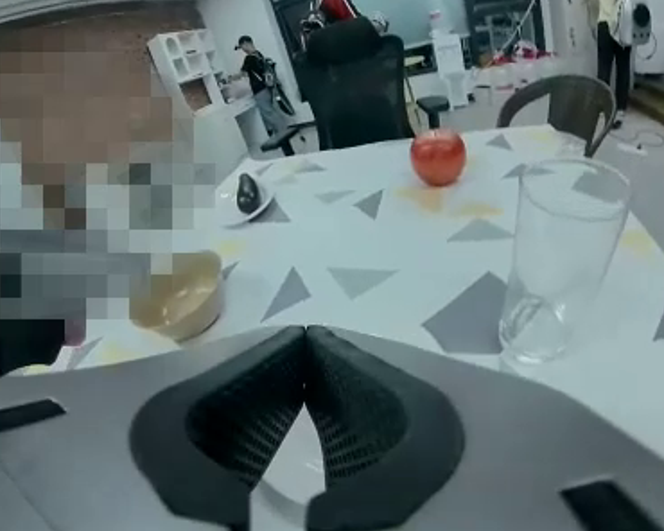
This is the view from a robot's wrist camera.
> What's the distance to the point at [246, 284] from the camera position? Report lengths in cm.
32.3
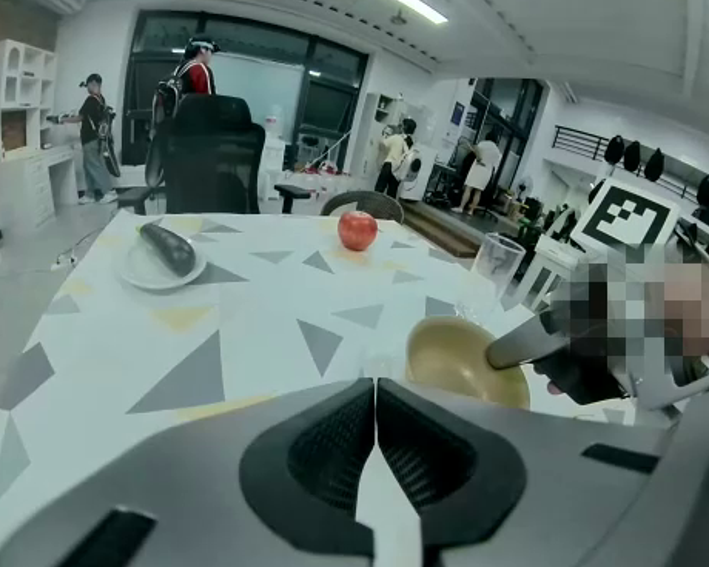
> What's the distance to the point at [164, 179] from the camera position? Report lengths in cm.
81.6
